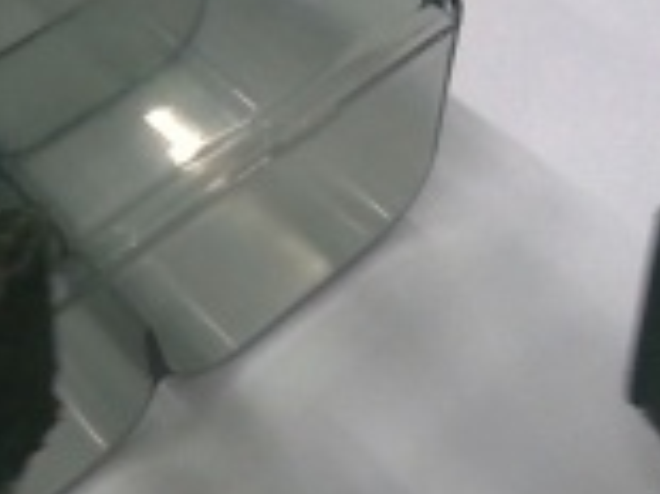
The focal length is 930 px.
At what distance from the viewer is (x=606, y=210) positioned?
174 millimetres

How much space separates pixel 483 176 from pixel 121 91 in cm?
7.5

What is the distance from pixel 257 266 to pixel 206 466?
3.7cm

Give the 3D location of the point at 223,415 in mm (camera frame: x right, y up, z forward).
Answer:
(-17, -27, 149)

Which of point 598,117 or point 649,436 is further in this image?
point 598,117

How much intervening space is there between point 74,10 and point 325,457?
11.7 centimetres

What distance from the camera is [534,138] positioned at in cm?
18.3

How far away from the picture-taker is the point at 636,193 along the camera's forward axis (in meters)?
0.176

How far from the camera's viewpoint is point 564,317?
16.1 centimetres

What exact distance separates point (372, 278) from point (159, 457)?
0.158ft

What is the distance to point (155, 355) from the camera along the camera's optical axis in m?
0.142

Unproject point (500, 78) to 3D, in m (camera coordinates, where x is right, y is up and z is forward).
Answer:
(0.034, 0.035, 0.193)

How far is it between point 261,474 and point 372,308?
0.115ft

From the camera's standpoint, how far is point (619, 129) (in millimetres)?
185

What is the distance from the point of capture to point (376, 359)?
15.6cm

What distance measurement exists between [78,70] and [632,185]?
0.113 m

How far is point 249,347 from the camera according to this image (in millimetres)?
156

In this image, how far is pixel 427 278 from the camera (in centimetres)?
16.5

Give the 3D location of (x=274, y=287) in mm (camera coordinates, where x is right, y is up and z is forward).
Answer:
(-10, -7, 161)
